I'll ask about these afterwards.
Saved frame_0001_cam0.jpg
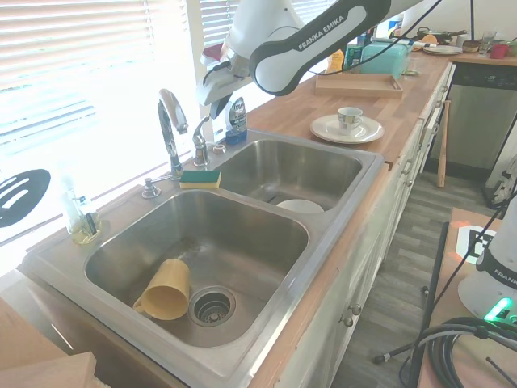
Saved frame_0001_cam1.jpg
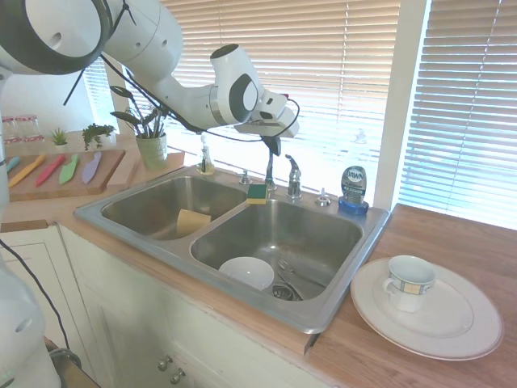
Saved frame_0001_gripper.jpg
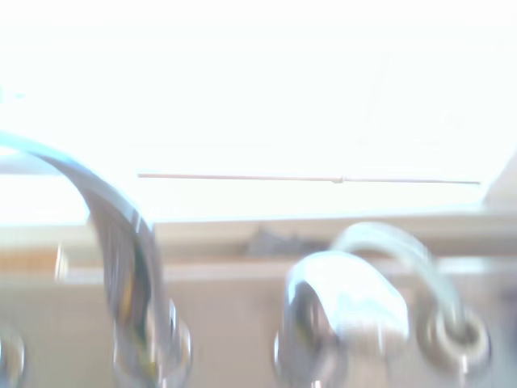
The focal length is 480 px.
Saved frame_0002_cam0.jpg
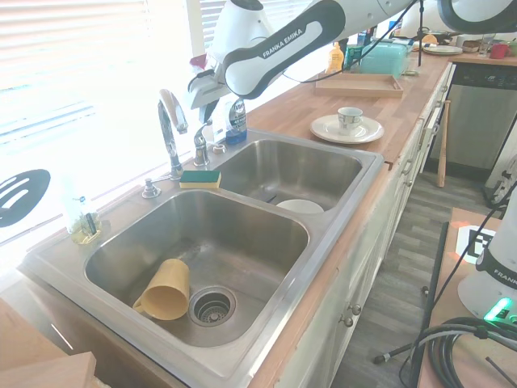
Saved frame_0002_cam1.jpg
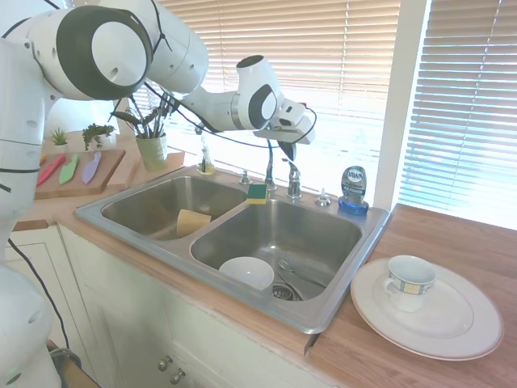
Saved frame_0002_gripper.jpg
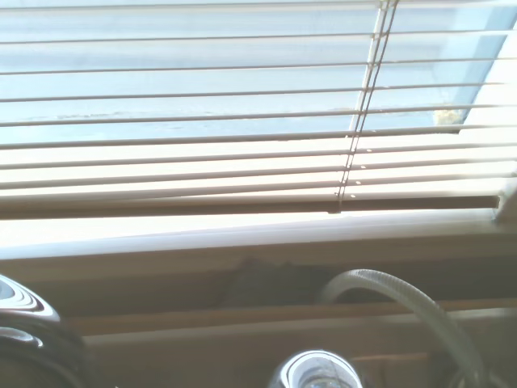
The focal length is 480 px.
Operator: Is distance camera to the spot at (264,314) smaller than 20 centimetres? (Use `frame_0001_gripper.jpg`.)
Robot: No
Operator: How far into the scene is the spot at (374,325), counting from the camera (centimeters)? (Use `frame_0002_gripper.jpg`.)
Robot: 31.9
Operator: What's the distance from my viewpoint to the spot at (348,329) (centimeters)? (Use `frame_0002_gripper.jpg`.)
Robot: 31.8
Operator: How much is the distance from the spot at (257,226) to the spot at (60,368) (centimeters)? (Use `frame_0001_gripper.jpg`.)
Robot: 20.3
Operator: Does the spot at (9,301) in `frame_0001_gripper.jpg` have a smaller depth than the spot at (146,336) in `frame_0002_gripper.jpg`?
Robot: No
